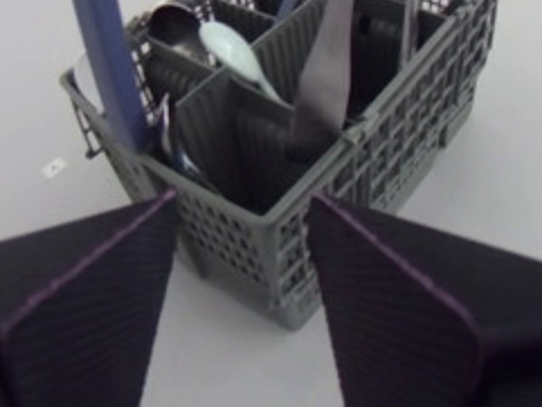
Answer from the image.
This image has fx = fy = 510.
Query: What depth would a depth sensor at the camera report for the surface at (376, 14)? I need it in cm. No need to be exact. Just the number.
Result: 28
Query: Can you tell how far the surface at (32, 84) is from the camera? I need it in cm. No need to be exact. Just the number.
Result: 45
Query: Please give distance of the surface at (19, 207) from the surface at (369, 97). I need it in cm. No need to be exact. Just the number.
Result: 27
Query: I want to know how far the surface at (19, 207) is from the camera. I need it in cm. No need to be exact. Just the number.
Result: 35
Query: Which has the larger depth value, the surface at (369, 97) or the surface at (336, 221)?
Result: surface at (369, 97)
